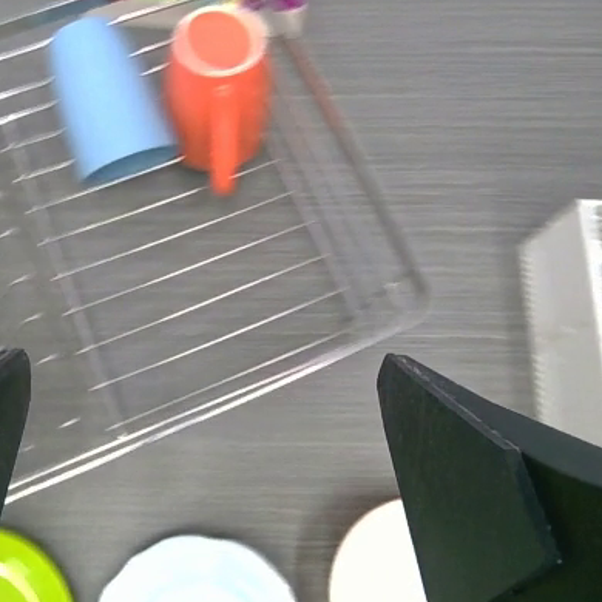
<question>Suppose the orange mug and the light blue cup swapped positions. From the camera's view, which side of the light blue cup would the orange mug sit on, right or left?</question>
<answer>left</answer>
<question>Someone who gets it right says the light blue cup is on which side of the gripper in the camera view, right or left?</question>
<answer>left</answer>
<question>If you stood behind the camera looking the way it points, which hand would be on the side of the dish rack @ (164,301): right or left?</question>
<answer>left</answer>
